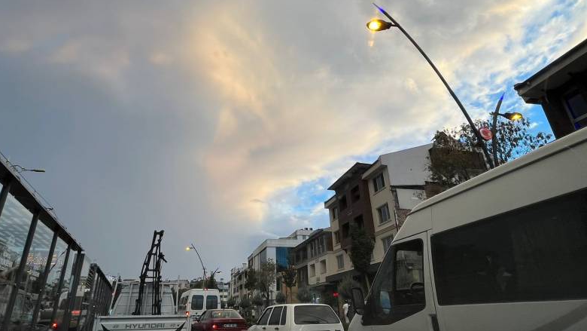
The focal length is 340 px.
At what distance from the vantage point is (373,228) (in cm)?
3233

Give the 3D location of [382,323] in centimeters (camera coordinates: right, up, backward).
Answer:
(106, -188, -417)

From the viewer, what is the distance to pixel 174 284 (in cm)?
1673

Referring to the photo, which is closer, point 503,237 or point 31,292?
point 503,237

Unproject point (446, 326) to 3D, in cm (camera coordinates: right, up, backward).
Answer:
(138, -146, -319)

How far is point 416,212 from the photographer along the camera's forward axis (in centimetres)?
409

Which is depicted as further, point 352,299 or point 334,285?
point 334,285

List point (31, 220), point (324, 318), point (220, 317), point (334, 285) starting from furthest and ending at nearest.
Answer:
1. point (334, 285)
2. point (220, 317)
3. point (324, 318)
4. point (31, 220)

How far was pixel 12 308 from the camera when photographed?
223 inches

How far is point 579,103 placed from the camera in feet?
51.3

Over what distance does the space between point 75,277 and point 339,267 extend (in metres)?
31.7

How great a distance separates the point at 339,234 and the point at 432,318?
3619 cm

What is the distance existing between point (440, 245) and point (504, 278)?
2.51ft

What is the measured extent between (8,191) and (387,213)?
29014 mm

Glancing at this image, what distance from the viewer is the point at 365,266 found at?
95.1ft

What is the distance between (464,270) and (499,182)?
83cm

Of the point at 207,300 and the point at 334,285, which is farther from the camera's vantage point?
the point at 334,285

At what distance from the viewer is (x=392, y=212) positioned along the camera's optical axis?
29980mm

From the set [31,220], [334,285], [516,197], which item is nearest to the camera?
[516,197]

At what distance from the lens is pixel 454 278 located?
10.7 feet

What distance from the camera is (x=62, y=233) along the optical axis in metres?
8.03

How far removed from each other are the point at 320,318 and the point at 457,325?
6.46 m

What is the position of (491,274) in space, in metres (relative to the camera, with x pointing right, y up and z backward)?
(1.63, -0.89, -2.92)
